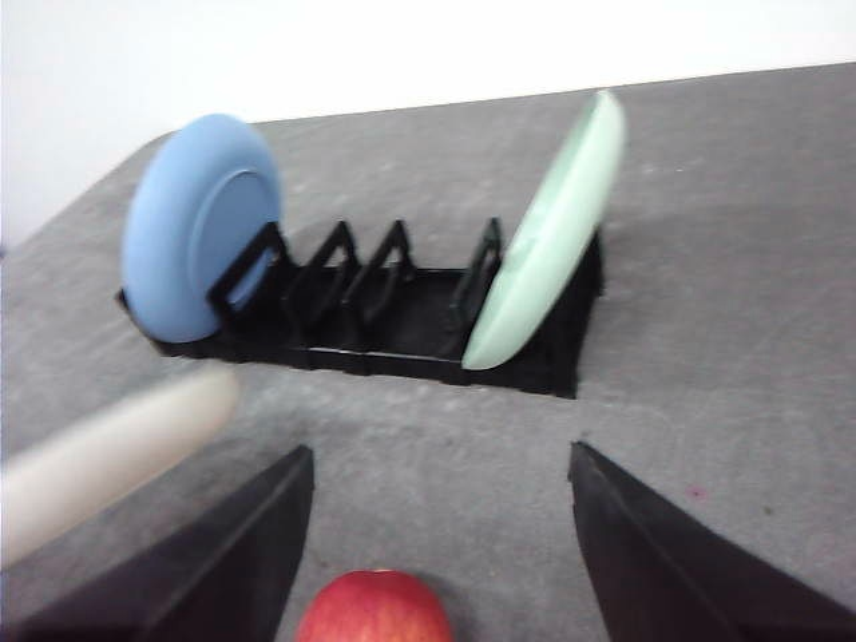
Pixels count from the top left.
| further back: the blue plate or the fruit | The blue plate. |
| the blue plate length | 18.6 cm. |
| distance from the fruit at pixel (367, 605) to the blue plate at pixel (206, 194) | 32.8 cm. |
